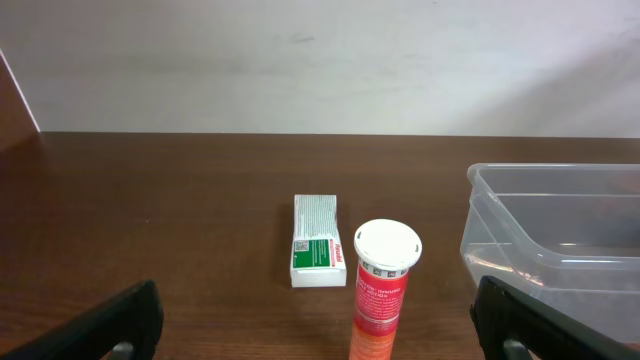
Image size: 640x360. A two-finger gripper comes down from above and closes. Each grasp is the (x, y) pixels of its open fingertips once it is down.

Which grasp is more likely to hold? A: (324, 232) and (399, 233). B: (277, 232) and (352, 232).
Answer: B

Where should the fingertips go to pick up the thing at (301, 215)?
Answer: [[285, 243], [346, 241]]

